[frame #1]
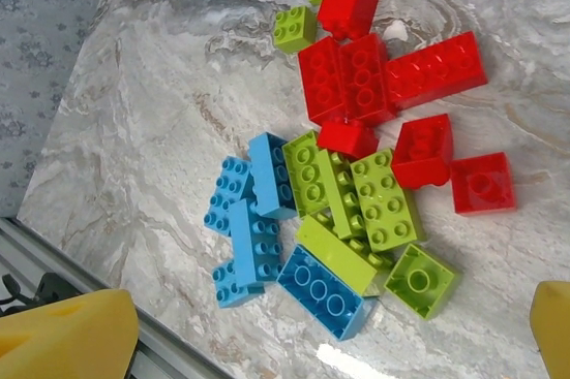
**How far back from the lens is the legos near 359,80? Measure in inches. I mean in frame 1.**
11.7 in

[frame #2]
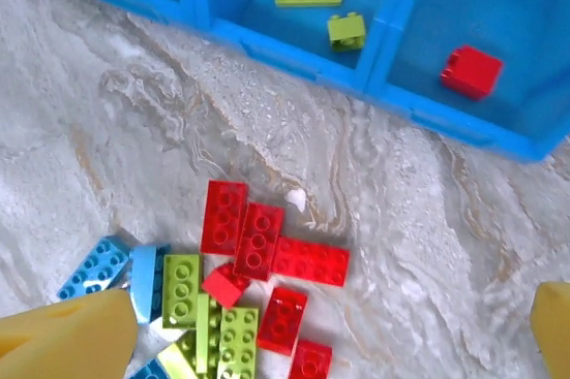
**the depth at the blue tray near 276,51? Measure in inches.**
13.2 in

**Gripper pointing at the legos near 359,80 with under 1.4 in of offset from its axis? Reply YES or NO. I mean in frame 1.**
YES

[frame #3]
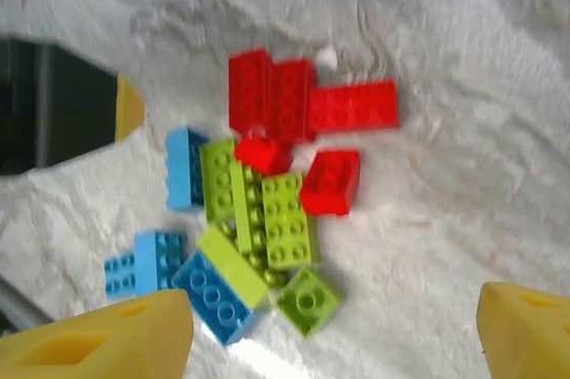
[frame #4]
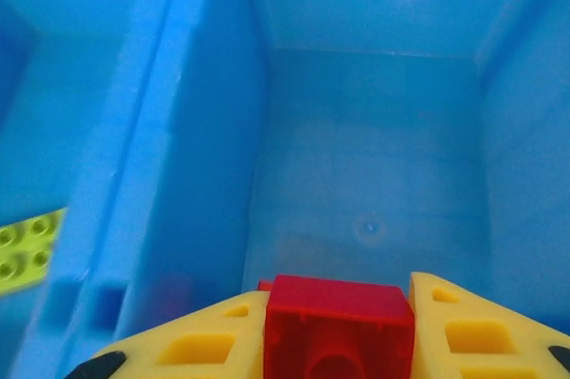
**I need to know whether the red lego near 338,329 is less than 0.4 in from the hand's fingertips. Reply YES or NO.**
NO

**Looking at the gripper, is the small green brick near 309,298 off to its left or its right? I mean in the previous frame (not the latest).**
left

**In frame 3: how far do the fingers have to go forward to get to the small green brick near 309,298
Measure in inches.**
5.0 in

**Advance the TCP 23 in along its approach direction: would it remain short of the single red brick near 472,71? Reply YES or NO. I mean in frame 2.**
NO

